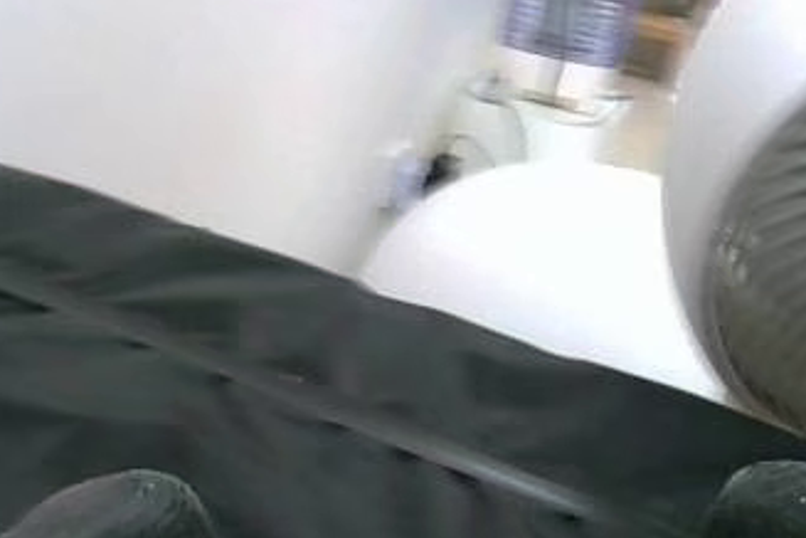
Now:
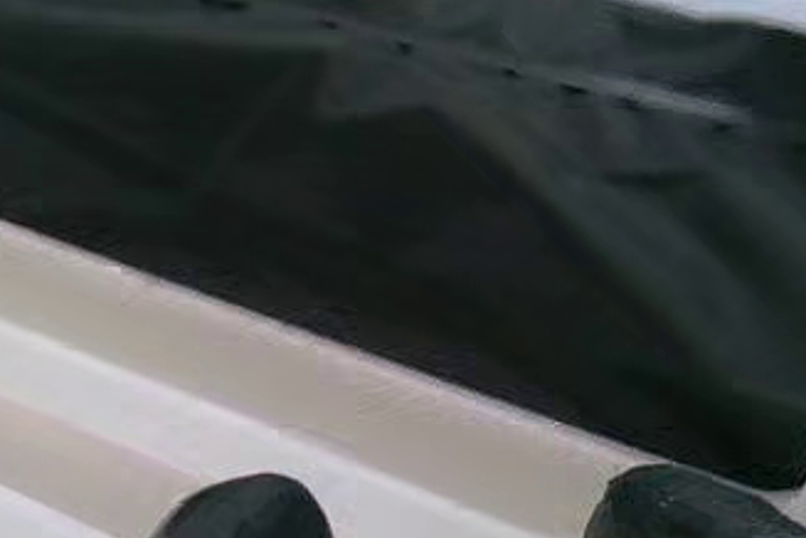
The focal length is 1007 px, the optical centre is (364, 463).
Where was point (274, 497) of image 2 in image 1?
on the gripper
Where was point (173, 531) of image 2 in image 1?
on the gripper
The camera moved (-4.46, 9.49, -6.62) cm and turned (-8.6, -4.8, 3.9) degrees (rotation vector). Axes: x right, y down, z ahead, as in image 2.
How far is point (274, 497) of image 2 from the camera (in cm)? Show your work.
Same point in image 1: it moves with the camera, so can't triangulate
Depth ≈ 8.9 cm
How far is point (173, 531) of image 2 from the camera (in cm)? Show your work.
Same point in image 1: it moves with the camera, so can't triangulate
Depth ≈ 8.3 cm
